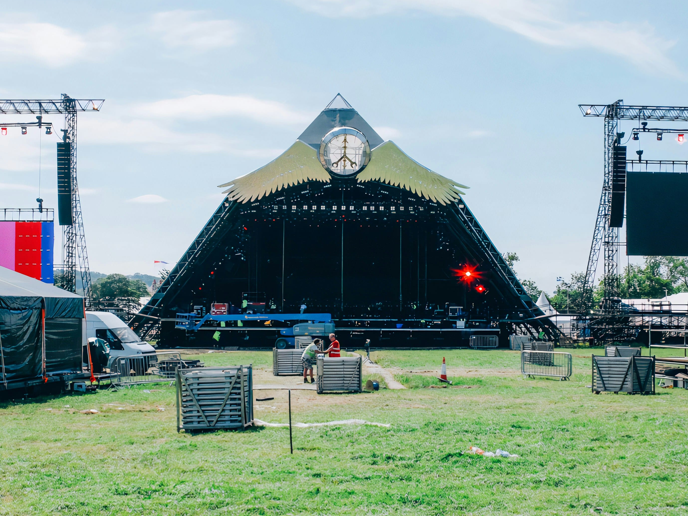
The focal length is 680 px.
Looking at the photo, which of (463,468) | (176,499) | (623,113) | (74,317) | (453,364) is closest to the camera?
(176,499)

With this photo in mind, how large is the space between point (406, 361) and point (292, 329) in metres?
12.6

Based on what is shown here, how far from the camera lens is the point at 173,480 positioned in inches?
308

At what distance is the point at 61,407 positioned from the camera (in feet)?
50.4

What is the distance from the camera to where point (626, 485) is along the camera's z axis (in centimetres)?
775

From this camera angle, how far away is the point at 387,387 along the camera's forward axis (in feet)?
63.1

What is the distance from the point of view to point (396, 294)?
55247 mm

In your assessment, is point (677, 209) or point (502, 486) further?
point (677, 209)

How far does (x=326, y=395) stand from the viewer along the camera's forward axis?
56.6 feet

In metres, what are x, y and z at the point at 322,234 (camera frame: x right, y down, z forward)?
(-1.80, -1.92, 56.26)

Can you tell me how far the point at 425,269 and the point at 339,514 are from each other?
143 ft

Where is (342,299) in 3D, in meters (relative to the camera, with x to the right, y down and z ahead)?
(-0.13, 2.83, 45.80)

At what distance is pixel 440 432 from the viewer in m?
11.2

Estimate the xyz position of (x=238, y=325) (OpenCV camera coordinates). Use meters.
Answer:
(-7.17, 4.60, 46.01)

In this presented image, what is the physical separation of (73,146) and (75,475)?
4141 cm

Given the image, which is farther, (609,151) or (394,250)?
(394,250)

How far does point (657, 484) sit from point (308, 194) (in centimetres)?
4178

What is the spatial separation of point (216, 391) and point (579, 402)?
28.4 ft

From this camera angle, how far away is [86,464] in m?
8.75

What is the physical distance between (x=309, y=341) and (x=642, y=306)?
34504 mm

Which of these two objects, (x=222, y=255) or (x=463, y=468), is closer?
(x=463, y=468)

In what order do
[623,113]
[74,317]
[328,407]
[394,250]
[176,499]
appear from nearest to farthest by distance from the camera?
[176,499] → [328,407] → [74,317] → [623,113] → [394,250]

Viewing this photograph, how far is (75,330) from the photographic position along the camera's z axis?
2016cm
